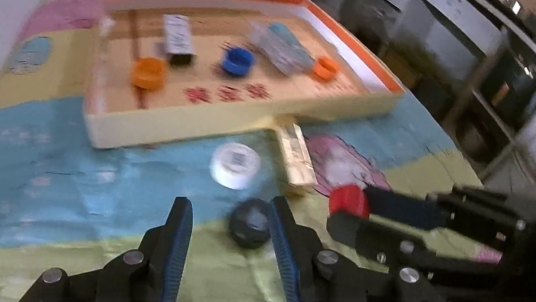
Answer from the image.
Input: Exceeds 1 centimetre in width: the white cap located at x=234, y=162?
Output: Yes
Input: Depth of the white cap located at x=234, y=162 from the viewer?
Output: Roughly 176 millimetres from the viewpoint.
